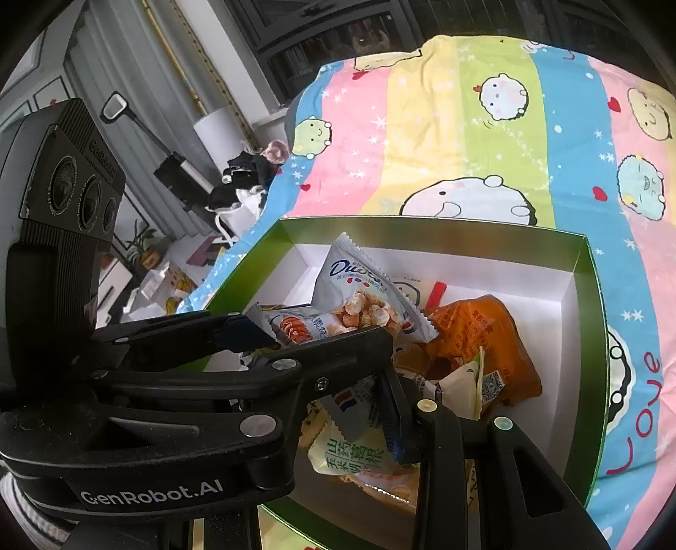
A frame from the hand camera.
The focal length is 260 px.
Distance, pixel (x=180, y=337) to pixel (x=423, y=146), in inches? 14.3 in or so.
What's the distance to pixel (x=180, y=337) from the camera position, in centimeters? 10.4 cm.
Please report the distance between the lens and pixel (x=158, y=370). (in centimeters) Depth: 9.4 cm.
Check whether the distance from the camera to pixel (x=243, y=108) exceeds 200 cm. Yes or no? No.
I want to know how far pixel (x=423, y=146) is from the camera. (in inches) 12.4 in or so.
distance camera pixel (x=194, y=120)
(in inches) The camera is 35.1 in from pixel (x=194, y=120).
